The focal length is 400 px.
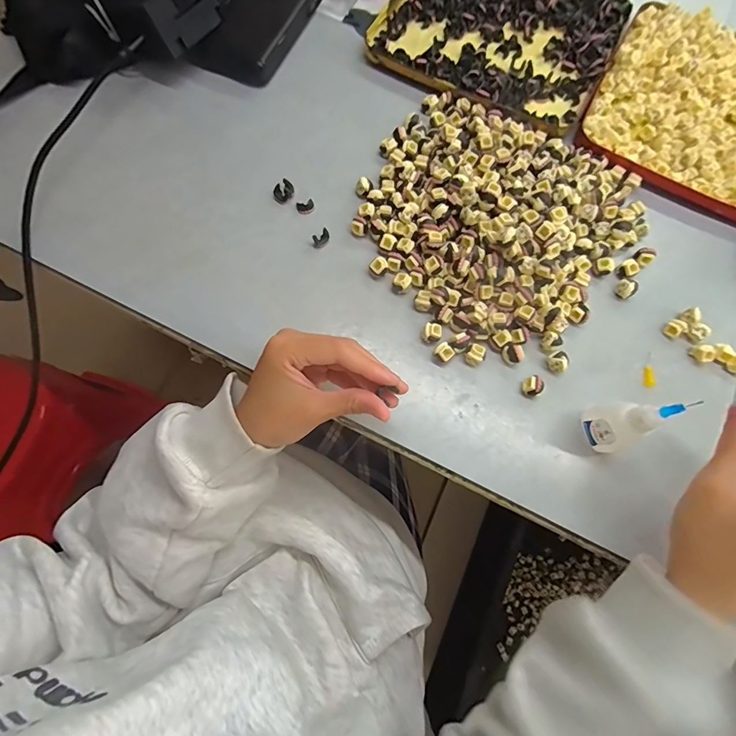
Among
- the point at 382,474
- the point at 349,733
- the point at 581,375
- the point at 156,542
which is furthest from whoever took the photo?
the point at 382,474

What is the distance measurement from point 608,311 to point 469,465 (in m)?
0.19

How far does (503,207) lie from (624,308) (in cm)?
14.3

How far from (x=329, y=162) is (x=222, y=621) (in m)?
0.40

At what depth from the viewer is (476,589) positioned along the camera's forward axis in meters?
0.87

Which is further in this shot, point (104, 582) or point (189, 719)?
point (104, 582)

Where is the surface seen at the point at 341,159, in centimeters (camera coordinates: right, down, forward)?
(-2.6, -20.4, 39.1)

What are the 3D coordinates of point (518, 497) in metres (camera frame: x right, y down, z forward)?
(0.114, 0.098, 0.302)

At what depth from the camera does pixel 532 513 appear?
0.997 feet

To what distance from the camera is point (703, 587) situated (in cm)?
23.4

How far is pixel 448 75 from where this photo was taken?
1.364ft

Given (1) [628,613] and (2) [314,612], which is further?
(2) [314,612]

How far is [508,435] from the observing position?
1.049 feet

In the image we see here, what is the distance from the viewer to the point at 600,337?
343 millimetres

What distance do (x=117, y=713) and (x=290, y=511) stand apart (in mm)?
168

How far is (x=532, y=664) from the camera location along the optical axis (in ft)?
0.93

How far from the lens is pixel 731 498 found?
9.11 inches

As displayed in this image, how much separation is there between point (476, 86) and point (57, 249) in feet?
1.41

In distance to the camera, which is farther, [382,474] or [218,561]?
[382,474]

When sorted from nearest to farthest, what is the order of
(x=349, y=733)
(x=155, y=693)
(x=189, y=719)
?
(x=155, y=693), (x=189, y=719), (x=349, y=733)

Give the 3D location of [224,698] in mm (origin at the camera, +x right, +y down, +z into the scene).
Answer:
(-93, 214, 258)

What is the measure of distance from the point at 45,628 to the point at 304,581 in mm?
183

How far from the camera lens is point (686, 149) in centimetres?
38.8
